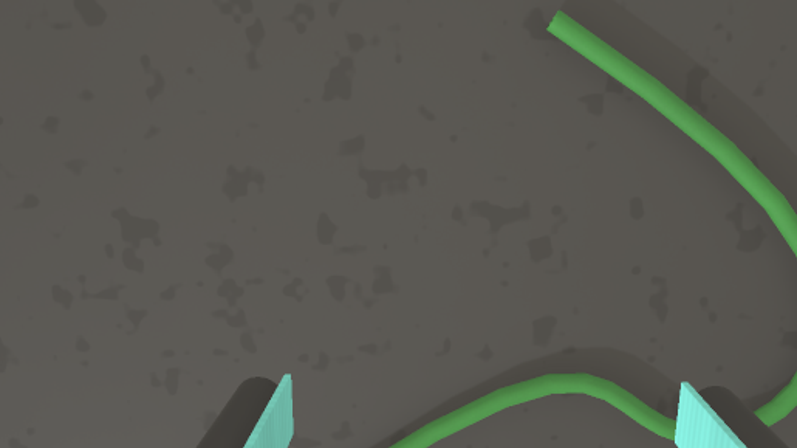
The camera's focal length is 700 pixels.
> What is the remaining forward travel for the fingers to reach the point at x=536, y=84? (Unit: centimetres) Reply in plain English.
7.2 centimetres ahead.
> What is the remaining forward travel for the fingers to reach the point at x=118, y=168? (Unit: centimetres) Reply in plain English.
6.9 centimetres ahead.
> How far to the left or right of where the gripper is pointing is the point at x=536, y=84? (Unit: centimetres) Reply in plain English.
From here, 1.7 centimetres to the right.
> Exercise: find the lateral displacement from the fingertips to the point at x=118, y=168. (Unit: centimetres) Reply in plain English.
Roughly 9.8 centimetres to the left for the point at x=118, y=168.
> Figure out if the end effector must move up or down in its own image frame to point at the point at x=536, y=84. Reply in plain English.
Direction: up.
